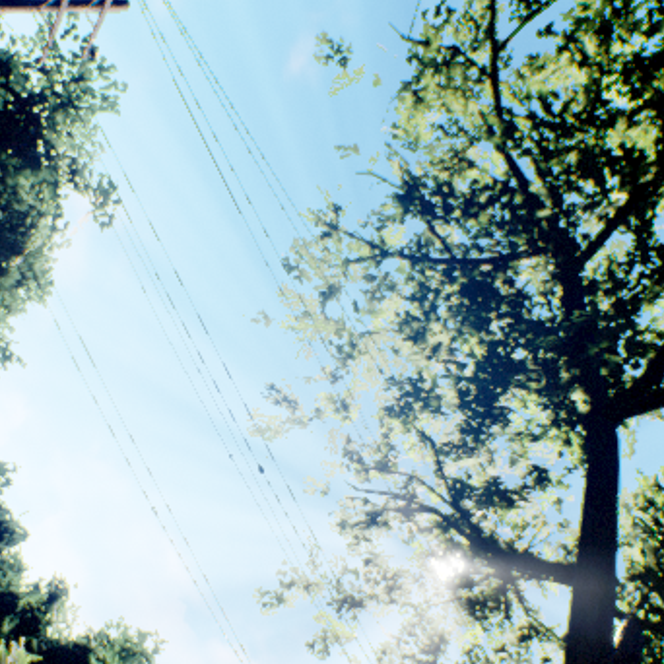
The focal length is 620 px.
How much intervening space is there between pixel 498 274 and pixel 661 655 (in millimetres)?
7679

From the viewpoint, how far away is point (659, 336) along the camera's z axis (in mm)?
11522

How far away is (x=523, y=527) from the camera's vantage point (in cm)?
1447

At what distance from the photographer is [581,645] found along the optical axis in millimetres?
6872

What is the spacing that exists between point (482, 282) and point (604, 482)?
4.82 metres

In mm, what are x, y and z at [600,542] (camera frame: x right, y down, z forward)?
(3181, 2621, 7924)

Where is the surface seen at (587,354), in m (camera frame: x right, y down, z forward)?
(2.71, 0.33, 7.46)

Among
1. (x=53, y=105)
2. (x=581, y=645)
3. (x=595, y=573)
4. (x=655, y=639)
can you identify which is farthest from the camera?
(x=53, y=105)

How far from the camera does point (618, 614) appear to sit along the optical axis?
11.8 meters

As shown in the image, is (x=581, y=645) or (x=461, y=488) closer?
(x=581, y=645)

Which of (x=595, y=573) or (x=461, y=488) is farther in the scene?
(x=461, y=488)

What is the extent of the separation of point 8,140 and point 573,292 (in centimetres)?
3300

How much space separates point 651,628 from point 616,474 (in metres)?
4.79

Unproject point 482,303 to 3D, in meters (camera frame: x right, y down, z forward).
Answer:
(2.56, -0.39, 11.96)

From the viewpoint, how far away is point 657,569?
7.20 meters

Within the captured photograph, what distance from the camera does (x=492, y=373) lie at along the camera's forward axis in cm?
1145

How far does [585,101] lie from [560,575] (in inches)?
321

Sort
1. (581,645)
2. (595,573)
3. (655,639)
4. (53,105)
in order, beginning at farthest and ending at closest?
(53,105)
(655,639)
(595,573)
(581,645)

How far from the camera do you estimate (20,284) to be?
141 ft

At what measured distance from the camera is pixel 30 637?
122 feet

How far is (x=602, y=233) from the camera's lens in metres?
11.3

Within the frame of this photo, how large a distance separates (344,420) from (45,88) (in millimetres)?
31075
